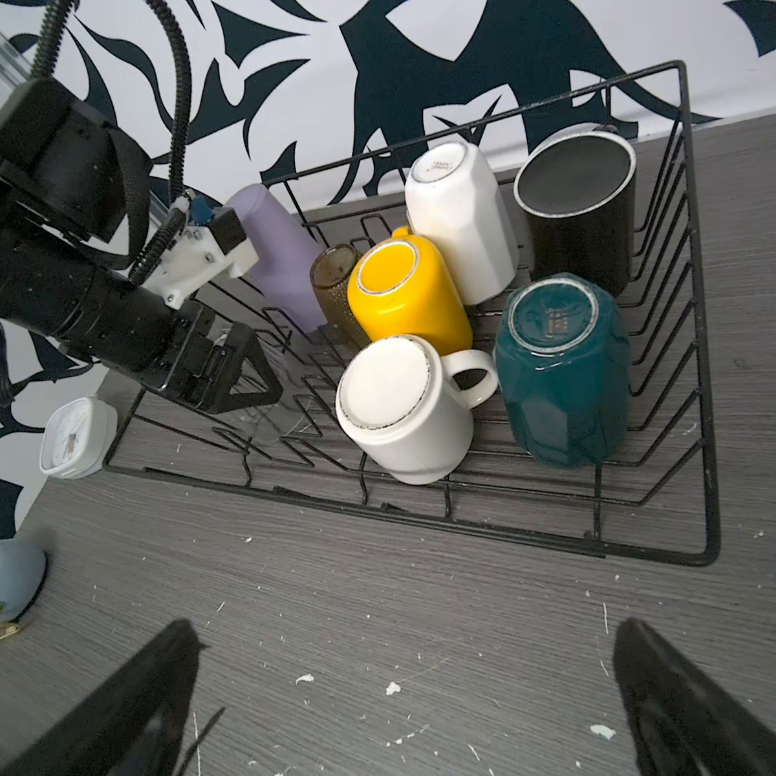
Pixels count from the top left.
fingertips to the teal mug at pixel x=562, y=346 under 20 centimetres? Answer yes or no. Yes.
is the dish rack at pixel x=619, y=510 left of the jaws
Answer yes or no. No.
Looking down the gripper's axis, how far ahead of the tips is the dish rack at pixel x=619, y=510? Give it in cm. 17.3 centimetres.
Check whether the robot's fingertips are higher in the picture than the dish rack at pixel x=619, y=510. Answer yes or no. No.
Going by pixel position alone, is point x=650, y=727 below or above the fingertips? Below.
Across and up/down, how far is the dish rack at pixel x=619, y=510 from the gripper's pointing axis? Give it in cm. 15.1 centimetres to the right / 11.9 centimetres down.
